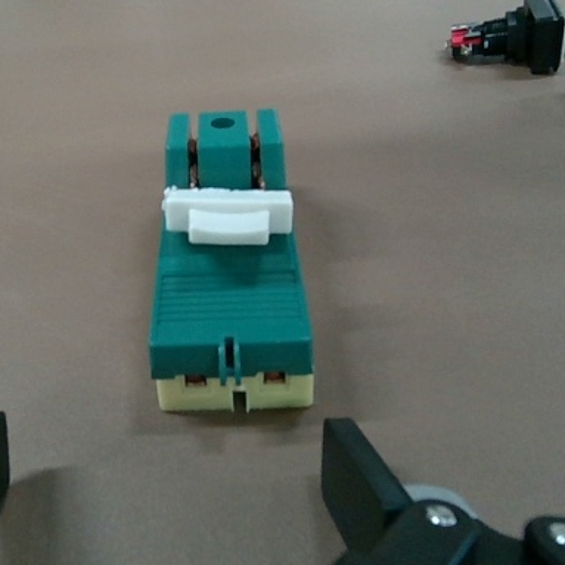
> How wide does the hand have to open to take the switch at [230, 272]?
Close to 4.2 centimeters.
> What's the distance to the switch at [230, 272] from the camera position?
The switch at [230, 272] sits about 16.9 centimeters away.
